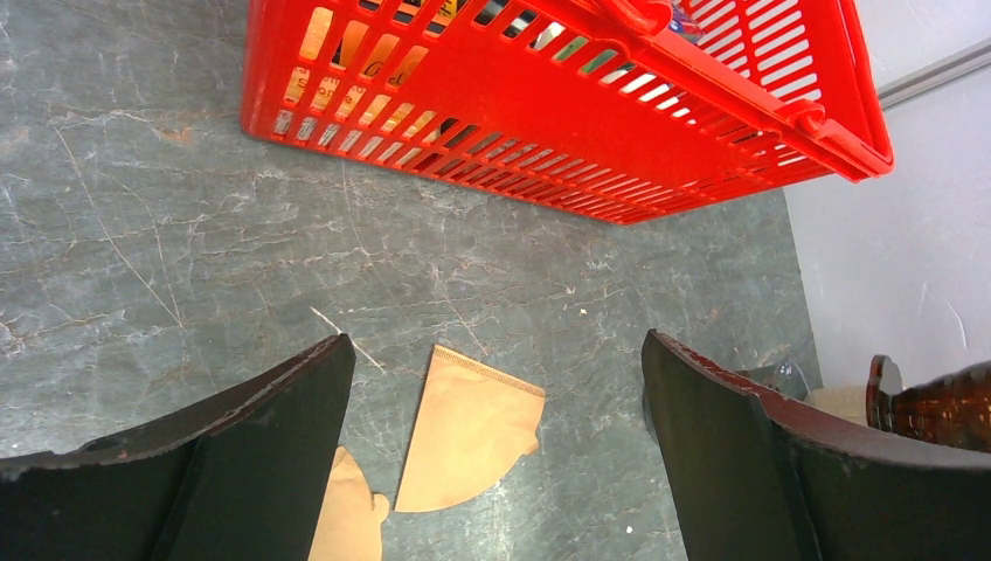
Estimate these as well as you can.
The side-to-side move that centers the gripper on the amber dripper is 12.3 inches right.
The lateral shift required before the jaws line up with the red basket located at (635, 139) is 3.5 inches right.
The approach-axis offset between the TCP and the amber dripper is 2.8 inches.
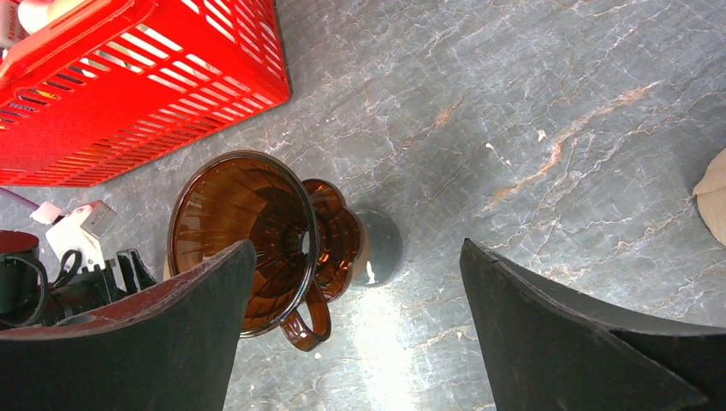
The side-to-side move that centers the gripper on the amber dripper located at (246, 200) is 2.9 inches left.
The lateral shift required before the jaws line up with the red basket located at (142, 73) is 7.3 inches left.
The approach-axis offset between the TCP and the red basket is 8.2 inches.
